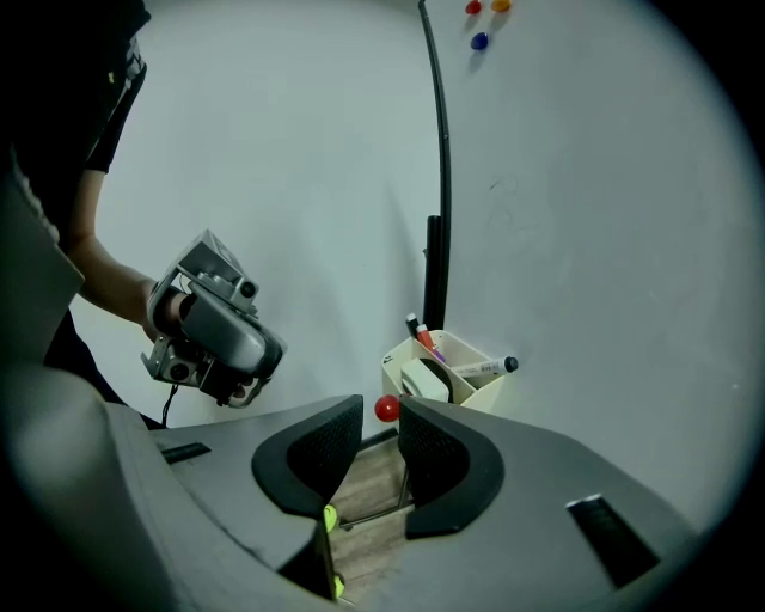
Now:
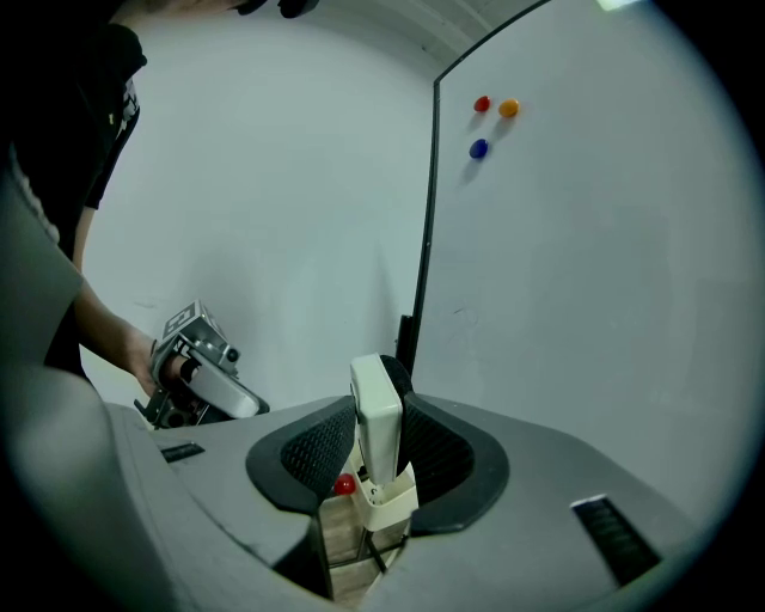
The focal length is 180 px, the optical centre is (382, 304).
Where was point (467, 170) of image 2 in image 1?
[471, 62]
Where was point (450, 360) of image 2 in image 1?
[493, 241]
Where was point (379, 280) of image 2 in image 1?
[393, 216]
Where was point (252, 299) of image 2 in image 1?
[266, 254]
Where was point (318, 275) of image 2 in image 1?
[329, 219]
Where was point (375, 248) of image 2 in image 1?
[384, 183]
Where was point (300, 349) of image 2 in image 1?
[323, 298]
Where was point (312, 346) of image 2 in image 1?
[334, 293]
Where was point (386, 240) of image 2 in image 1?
[394, 174]
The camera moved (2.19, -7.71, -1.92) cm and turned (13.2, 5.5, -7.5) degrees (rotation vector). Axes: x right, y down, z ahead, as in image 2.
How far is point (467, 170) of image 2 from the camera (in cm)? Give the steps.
Same point in image 1: (471, 62)
Lens distortion: too large to triangulate
Estimated depth ≈ 19.7 cm
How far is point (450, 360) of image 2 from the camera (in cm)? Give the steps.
Same point in image 1: (493, 241)
Lens distortion: too large to triangulate
Estimated depth ≈ 20.4 cm
